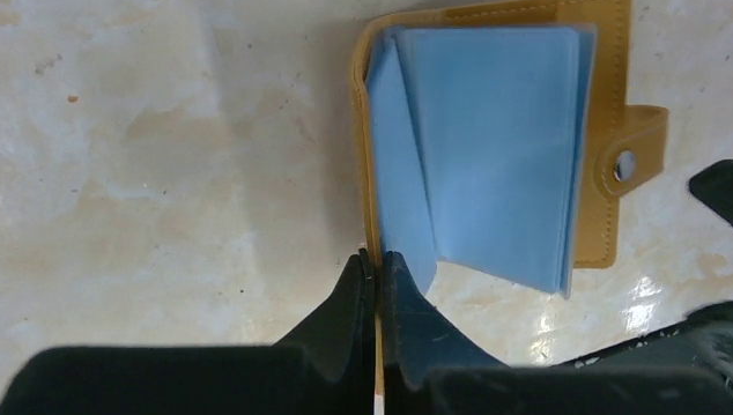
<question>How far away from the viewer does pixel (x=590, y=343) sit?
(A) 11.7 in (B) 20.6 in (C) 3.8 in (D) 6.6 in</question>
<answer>(A)</answer>
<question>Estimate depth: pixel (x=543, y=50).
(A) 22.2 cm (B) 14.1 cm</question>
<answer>(B)</answer>
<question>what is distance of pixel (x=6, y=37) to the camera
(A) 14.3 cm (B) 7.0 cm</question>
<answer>(A)</answer>
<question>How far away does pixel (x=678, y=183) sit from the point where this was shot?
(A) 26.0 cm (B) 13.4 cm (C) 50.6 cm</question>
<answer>(A)</answer>
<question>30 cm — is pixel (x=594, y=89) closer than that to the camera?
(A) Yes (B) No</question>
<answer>(A)</answer>
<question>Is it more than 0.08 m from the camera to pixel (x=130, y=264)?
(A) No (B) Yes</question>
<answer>(B)</answer>
